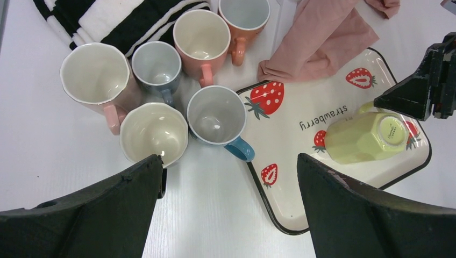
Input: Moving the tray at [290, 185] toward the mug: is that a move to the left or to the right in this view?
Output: Right
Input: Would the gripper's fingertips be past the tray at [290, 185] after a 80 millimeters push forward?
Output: No
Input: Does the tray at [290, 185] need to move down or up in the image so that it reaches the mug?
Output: Up
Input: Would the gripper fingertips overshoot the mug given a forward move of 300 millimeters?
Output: Yes
